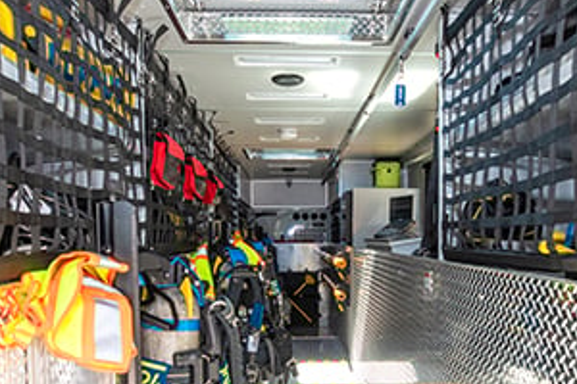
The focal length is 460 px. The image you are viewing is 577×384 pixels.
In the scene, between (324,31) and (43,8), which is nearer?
(43,8)

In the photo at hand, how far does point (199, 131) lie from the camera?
494 cm

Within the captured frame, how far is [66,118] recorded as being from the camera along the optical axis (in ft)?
5.66

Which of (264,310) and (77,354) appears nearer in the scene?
(77,354)

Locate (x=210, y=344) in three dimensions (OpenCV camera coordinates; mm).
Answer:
(-346, 697, 2002)

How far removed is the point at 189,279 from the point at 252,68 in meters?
2.11

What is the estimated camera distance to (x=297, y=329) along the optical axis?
7.34 m

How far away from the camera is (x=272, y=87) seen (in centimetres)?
440

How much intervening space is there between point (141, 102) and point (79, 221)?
1168mm

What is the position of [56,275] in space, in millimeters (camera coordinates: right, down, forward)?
(-672, 255, 1359)

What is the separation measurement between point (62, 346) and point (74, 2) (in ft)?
4.40

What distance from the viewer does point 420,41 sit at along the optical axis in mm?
3247

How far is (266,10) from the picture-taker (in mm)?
3032

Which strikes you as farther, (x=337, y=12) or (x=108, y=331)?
(x=337, y=12)

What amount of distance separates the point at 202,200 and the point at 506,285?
3137 mm

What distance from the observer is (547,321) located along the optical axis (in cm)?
114

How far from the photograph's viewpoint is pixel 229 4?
9.91 ft

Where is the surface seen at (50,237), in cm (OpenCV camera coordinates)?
(-84, 18, 169)

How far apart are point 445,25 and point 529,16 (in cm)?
89

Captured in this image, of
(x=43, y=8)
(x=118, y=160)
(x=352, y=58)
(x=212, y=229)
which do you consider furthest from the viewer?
(x=212, y=229)

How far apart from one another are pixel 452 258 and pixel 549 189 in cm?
102

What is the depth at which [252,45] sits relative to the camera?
11.0 ft

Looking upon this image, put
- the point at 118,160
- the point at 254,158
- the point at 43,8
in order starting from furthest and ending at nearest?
the point at 254,158 → the point at 118,160 → the point at 43,8
